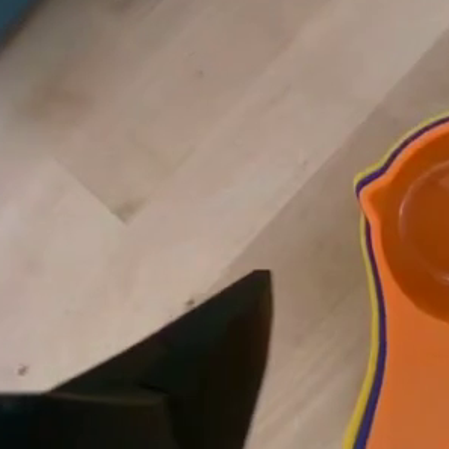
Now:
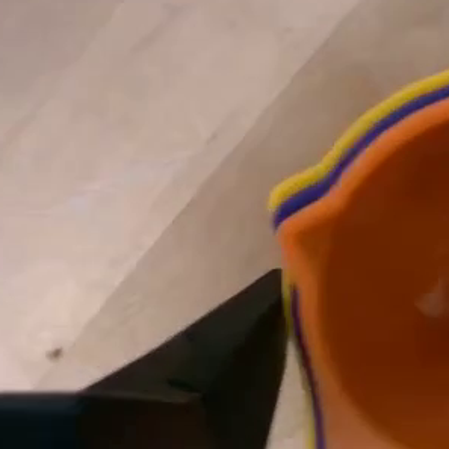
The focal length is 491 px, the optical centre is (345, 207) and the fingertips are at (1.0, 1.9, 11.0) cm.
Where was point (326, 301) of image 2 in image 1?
[384, 235]
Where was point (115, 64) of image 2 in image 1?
[249, 117]
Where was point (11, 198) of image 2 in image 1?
[175, 198]
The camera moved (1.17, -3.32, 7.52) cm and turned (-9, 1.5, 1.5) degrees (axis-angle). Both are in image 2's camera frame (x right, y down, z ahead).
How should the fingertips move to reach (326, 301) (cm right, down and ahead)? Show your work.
In image 1: (384, 235)
Lens distortion: small
Corrected for the turn = (384, 235) rotated by (9, -1.5, -1.5) degrees = (371, 157)
Disparity in y = 157 - 301 = -144 px
Pixels from centre = 157 - 207 = -50 px
Depth = (focal length * move down - pixels from centre * move ahead) / disparity = (491 * (-3.32) - (-50) * 7.52) / (-144) = (-1630.12 - (-376)) / (-144) = -1254.12 / (-144) = 8.7 cm
Right of the camera = (x - centre x) * depth / focal length = (326 - 345) * 8.7 / 491 = -0.3 cm
Down from the camera = (y - centre y) * depth / focal length = (301 - 207) * 8.7 / 491 = 1.7 cm
From the fingertips = (right, down, depth) - fingertips = (-0.3, 1.7, 8.7) - (1.0, 1.9, 11.0) = (-1.3, -0.2, -2.3) cm
If I closed now, would that point be between the fingertips? maybe
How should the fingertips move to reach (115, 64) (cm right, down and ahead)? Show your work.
In image 1: (249, 117)
Lens distortion: small
Corrected for the turn = (249, 117) rotated by (9, -1.5, -1.5) degrees = (228, 36)
Disparity in x = 228 - 115 = 113 px
Pixels from centre = 228 - 345 = -117 px
Depth = (focal length * move right - pixels from centre * move ahead) / disparity = (491 * 1.17 - (-117) * 7.52) / 113 = (574.47 - (-879.84)) / 113 = 1454.31 / 113 = 12.9 cm
Right of the camera = (x - centre x) * depth / focal length = (115 - 345) * 12.9 / 491 = -6.0 cm
Down from the camera = (y - centre y) * depth / focal length = (64 - 207) * 12.9 / 491 = -3.8 cm
From the fingertips = (right, down, depth) - fingertips = (-6.0, -3.8, 12.9) - (1.0, 1.9, 11.0) = (-7.0, -5.7, 1.9) cm
If I closed now, would that point be between the fingertips? no
